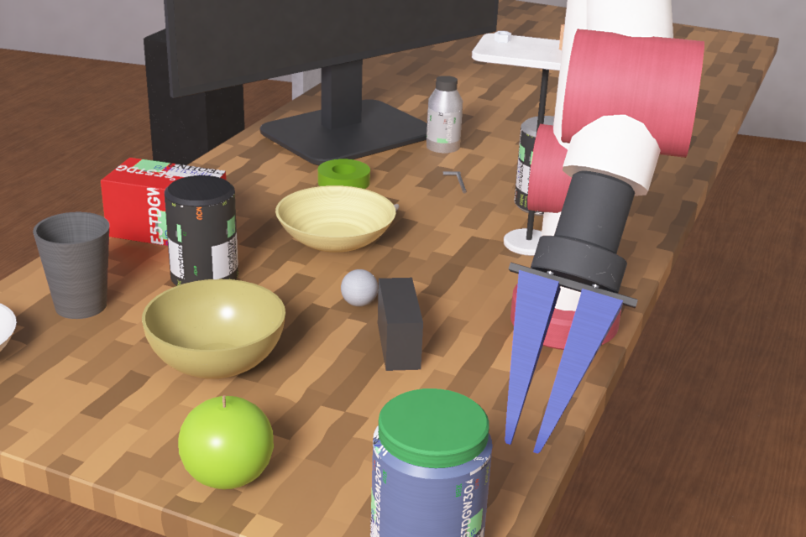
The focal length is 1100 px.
Comparing the ball near <359, 288> and the bottle near <444, 117>, the more distant object is the bottle.
Comparing the point at <0, 278> and the bowl near <214, 326>, the more distant object is the point at <0, 278>.
Comparing the point at <337, 274> and the point at <229, 430>, the more distant object is the point at <337, 274>.
Comparing the point at <248, 117> and the point at <1, 185>, the more distant object is the point at <248, 117>.
Comparing the point at <188, 183> and the point at <259, 14>, the more distant object is the point at <259, 14>.
Taking depth into account, the point at <1, 185> and the ball near <359, 288> are 2.42 m apart.
